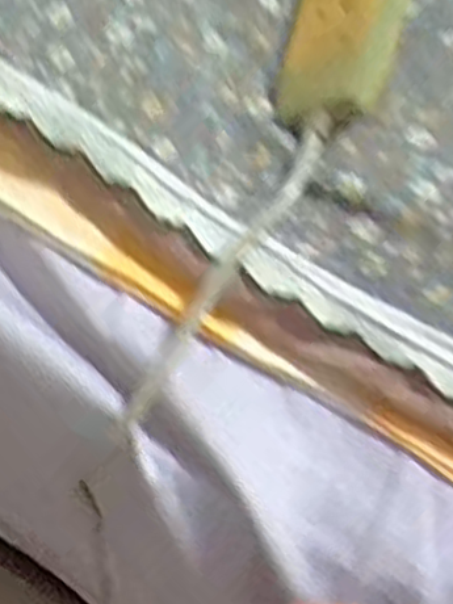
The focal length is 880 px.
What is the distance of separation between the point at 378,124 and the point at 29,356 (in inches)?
8.40

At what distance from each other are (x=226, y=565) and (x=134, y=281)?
0.517 ft

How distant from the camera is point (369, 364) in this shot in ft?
1.422

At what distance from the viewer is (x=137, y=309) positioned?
1.522 feet

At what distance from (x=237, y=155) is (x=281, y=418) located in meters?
0.135

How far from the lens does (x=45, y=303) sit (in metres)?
0.480

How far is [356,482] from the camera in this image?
44.2 cm

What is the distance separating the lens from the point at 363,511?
0.439 meters

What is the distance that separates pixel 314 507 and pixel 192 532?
0.068 m

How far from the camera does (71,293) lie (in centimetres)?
47.2

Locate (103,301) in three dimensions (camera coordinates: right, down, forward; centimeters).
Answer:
(-6.5, 0.0, 46.7)

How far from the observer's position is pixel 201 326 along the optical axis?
1.506 feet

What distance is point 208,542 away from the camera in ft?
1.502

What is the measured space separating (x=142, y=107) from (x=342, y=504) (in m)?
0.222

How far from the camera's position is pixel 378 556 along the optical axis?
0.431 meters

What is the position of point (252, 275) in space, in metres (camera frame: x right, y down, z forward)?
(0.012, -0.012, 0.442)

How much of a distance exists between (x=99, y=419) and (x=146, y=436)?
0.028 metres

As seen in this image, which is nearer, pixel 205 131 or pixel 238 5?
pixel 205 131

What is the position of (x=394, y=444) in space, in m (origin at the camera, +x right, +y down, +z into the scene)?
(0.082, 0.071, 0.441)

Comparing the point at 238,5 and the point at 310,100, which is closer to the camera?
the point at 310,100
